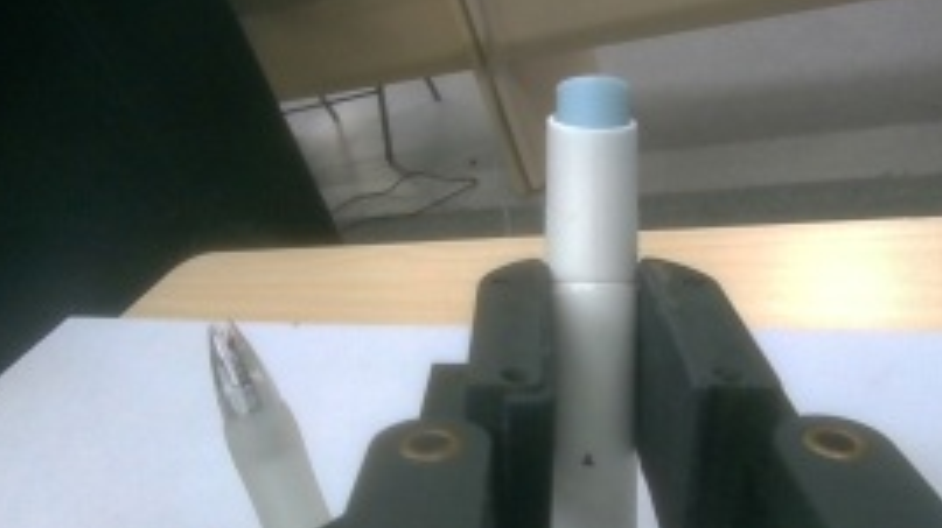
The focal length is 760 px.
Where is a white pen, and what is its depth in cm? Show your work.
Position in the image: (264, 438)
Opposite edges: (230, 443), (296, 419)
Apparent size = √((296 - 230)² + (443 - 419)²) = 70 px
True size ≈ 1.1 cm
Depth = focal length × true size / apparent size = 760 × 1.1 / 70 = 11.9 cm
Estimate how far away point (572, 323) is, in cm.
8.8
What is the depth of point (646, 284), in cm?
8.9
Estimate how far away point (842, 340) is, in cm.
27.3
